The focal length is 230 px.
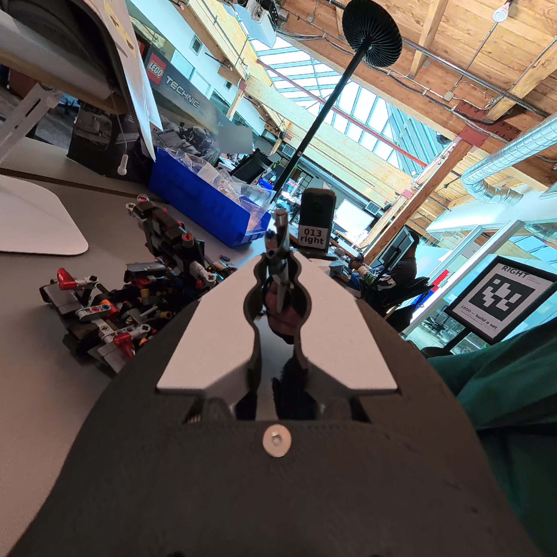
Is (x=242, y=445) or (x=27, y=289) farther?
(x=27, y=289)

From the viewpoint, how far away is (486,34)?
8.370ft

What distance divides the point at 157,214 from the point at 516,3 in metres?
3.979

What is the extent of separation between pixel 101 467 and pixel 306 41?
551.6 cm

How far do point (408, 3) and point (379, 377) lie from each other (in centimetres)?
458.5

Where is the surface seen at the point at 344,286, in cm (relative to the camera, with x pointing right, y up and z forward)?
(55.7, -6.5, 198.2)

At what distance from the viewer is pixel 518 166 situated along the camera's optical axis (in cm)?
325.3

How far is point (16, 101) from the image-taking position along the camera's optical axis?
8.446ft

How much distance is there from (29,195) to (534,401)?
2.116 ft

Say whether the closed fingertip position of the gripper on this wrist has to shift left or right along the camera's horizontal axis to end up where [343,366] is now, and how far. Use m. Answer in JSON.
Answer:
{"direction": "right", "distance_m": 0.019}

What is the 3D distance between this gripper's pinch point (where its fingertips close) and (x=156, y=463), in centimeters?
12.0

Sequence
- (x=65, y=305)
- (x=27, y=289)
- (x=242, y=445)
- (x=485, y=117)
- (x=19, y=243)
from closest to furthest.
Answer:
(x=242, y=445) < (x=65, y=305) < (x=27, y=289) < (x=19, y=243) < (x=485, y=117)

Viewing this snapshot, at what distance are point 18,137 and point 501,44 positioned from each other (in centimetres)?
430.8

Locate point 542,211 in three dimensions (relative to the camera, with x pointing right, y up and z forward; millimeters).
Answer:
(3456, 872, 3061)

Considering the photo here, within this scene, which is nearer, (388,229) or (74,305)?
(74,305)

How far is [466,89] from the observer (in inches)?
127.26

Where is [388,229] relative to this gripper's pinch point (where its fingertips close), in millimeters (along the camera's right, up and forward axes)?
(1830, 792, 3733)

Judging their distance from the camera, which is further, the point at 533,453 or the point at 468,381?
the point at 468,381

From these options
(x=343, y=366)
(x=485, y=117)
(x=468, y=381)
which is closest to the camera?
(x=343, y=366)

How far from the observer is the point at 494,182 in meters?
4.062

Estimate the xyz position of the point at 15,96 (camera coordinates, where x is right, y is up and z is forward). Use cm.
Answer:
(-301.6, 209.1, 268.0)

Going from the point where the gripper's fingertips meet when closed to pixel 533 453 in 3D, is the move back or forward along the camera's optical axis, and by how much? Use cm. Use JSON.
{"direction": "forward", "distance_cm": 6.8}

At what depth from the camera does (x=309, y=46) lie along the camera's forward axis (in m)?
3.846

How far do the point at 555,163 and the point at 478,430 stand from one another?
484.0 centimetres

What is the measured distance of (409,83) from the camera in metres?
3.509

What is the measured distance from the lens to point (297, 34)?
12.634 feet

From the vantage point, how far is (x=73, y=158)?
0.471 meters
